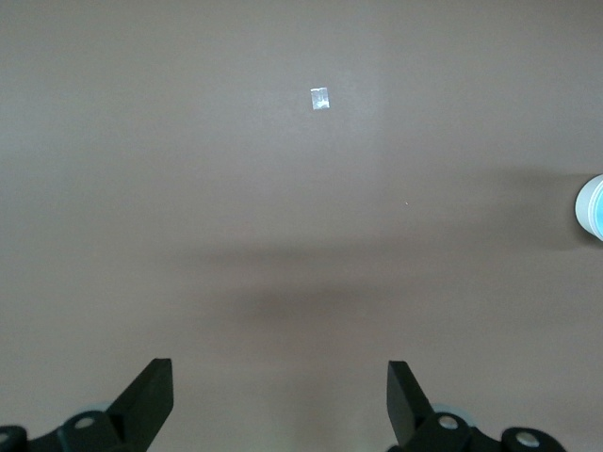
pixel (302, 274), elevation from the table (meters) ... 0.000
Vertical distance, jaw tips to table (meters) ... 0.424
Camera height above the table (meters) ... 0.574
